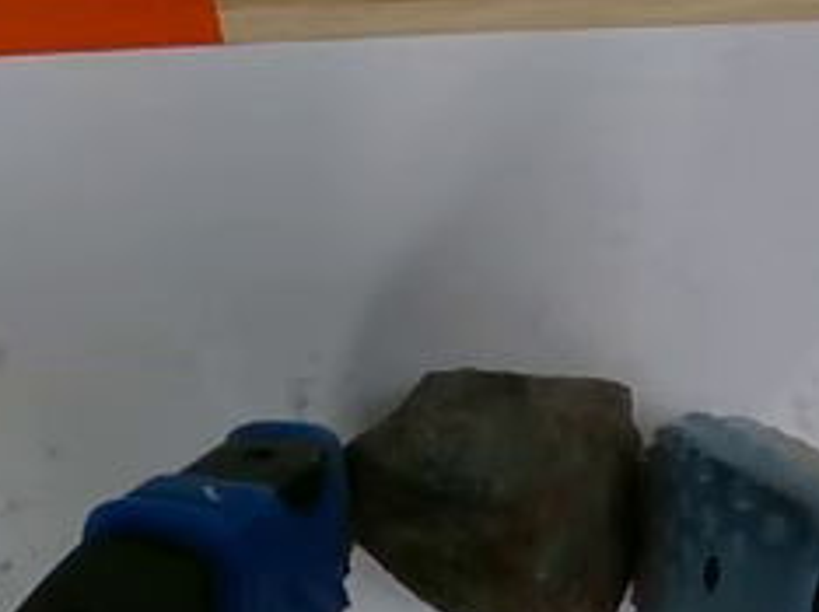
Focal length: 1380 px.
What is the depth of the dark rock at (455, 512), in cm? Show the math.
Real size ≈ 2.7 cm
Endpoints: (355, 512), (638, 512)
Apparent size = 638 - 355 = 283 px
Depth = focal length · real size / apparent size = 1380 · 2.7 / 283 = 13.2 cm
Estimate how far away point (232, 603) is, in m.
0.107
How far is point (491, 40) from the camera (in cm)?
10.5
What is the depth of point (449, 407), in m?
0.123
